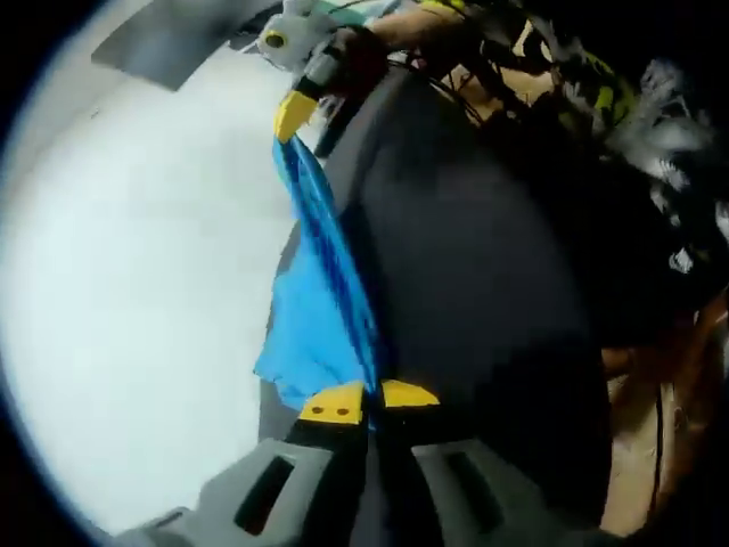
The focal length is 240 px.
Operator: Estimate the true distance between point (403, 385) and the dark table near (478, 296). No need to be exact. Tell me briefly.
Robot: About 53 mm apart.
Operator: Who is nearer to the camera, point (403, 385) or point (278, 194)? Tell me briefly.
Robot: Point (403, 385) sits closer.
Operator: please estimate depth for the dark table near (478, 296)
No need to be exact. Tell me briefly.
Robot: Roughly 86 mm.
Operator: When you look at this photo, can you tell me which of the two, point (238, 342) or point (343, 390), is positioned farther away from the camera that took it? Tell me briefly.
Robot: Point (238, 342) is the farther one.
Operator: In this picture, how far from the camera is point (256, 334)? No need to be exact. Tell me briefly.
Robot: About 650 mm.
